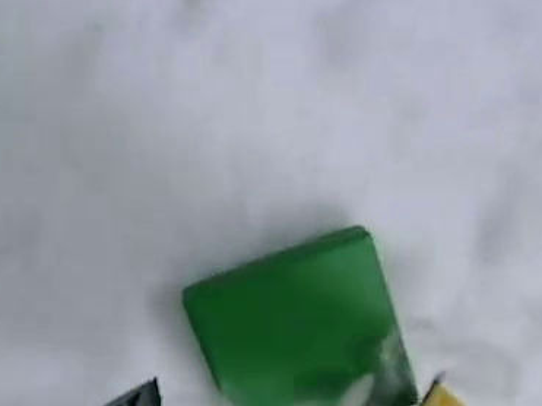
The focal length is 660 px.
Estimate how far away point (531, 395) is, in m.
0.131
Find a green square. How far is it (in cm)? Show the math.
Position in the image: (300, 333)
Endpoints: (211, 373), (393, 311)
Apparent size = √((393 - 211)² + (373 - 311)²) = 192 px
Actual size ≈ 3.5 cm
Depth = focal length · actual size / apparent size = 660 · 3.5 / 192 = 12.0 cm
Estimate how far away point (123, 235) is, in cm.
12.2
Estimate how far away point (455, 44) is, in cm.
11.1
